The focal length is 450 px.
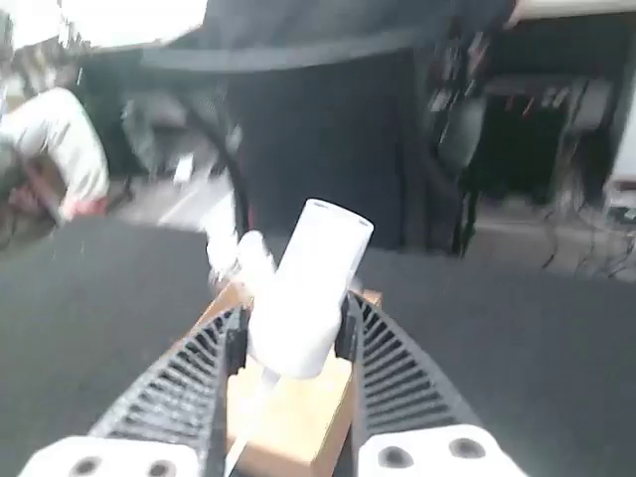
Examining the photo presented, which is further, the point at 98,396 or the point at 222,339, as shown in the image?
the point at 98,396

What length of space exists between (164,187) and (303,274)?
6.581 feet

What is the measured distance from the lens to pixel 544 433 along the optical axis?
0.322m

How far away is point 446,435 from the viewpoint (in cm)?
7.8

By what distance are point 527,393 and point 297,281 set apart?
299mm

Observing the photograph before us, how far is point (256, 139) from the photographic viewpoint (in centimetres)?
63.4

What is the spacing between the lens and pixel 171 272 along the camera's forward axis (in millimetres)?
536

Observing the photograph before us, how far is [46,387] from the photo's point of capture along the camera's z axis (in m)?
0.442

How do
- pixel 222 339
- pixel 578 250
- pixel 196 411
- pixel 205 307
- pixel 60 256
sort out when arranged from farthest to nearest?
pixel 578 250, pixel 60 256, pixel 205 307, pixel 222 339, pixel 196 411

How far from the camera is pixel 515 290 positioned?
0.421m

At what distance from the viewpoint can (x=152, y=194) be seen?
78.15 inches

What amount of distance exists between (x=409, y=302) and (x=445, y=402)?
35.3cm

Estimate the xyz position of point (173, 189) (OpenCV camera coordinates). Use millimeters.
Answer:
(-608, -192, 1978)

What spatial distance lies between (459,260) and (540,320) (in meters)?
0.096

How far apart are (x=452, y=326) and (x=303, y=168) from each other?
319mm

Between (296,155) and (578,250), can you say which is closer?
(296,155)

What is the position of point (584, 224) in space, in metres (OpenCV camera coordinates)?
(0.772, -0.025, 1.283)

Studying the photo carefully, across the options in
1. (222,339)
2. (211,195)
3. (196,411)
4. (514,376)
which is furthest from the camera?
(211,195)

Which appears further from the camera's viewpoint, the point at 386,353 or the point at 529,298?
the point at 529,298

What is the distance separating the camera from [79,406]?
1.362ft

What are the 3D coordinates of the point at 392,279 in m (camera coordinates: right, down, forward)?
(0.082, 0.048, 0.461)

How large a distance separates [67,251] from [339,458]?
472 millimetres

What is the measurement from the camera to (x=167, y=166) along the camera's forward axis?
2151 millimetres
